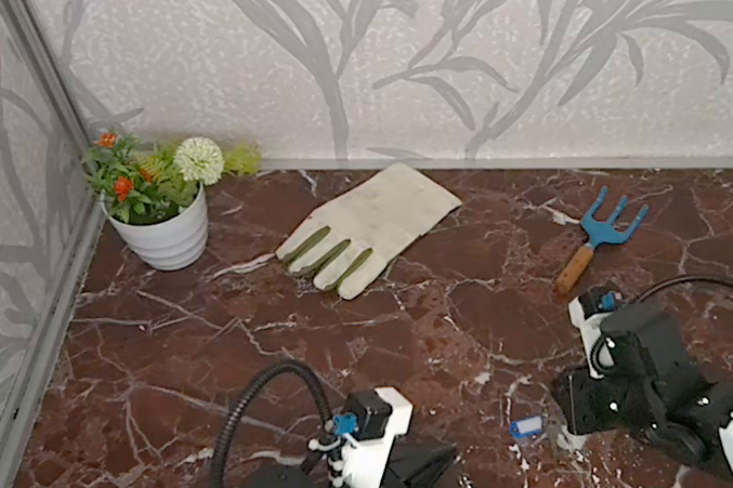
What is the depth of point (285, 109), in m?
1.205
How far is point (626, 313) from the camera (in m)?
0.749
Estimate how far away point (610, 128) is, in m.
1.244
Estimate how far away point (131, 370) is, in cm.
101.4
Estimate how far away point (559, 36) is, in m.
1.118
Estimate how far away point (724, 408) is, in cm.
64.9
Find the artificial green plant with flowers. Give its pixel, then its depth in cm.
(142, 184), 100.8 cm
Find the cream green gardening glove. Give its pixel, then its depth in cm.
(348, 246), 111.6 cm
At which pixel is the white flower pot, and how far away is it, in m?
(174, 241), 1.058 m
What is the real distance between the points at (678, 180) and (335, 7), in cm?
57.9
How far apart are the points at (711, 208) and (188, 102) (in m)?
0.801
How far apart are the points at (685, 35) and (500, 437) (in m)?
0.613
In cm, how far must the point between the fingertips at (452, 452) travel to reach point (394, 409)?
12.3
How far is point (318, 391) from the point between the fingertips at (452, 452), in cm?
17.1
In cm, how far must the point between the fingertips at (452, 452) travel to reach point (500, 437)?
24.3
